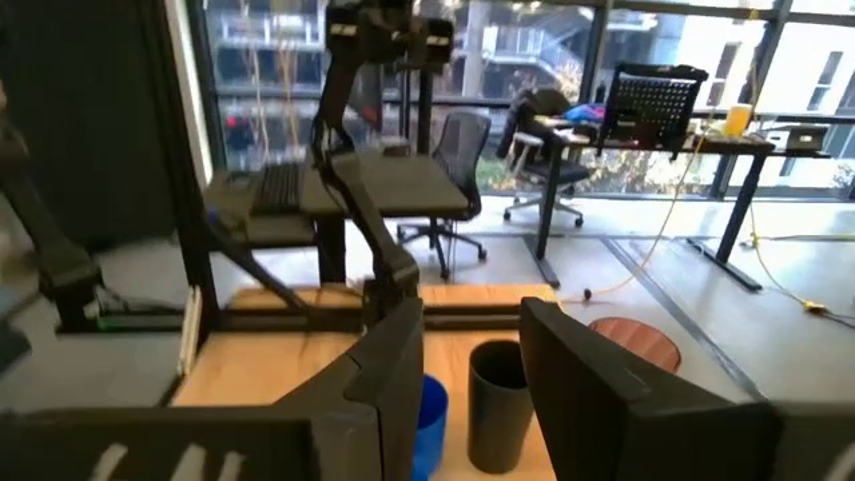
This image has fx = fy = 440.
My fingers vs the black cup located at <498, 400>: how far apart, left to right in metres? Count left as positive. -0.048
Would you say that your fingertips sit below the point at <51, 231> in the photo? yes
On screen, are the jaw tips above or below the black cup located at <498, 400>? above
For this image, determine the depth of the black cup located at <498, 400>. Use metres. 0.409
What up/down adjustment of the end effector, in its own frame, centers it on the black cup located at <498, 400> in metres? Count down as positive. +0.228
